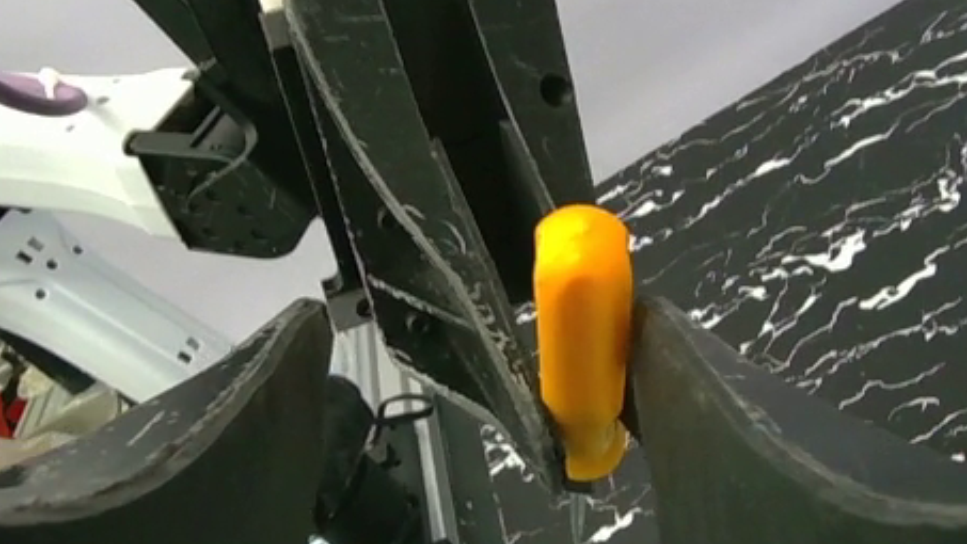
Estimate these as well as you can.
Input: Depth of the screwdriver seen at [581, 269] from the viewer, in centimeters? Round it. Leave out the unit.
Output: 13
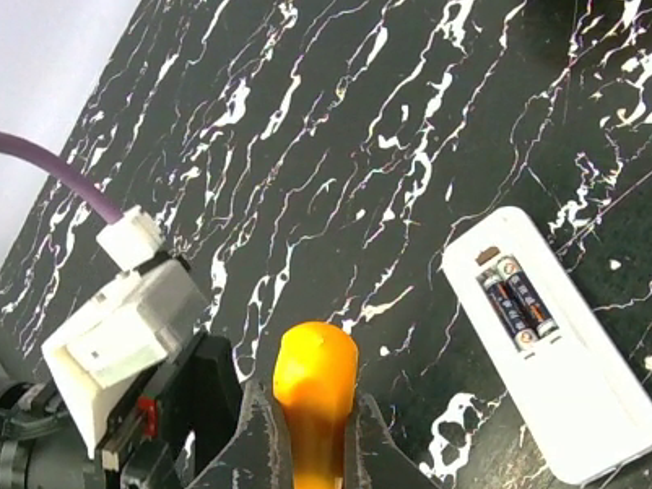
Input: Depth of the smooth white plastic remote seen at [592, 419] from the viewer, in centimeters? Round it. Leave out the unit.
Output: 26
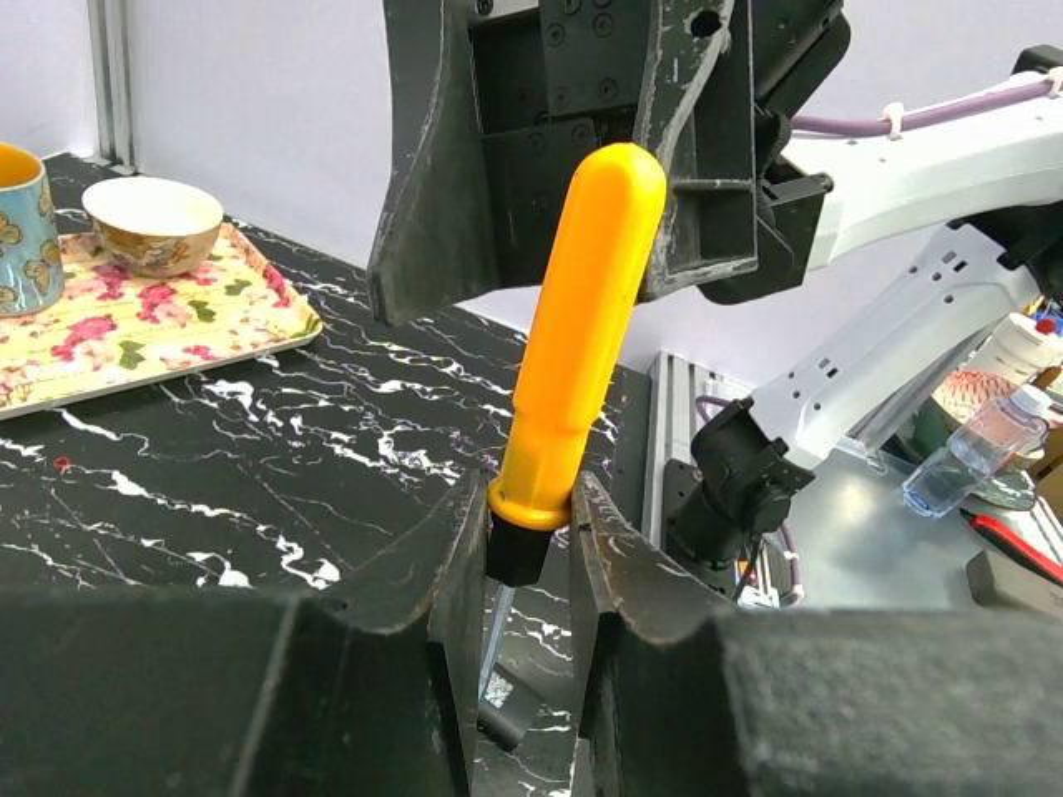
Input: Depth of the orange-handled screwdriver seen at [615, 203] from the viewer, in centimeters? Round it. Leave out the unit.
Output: 11
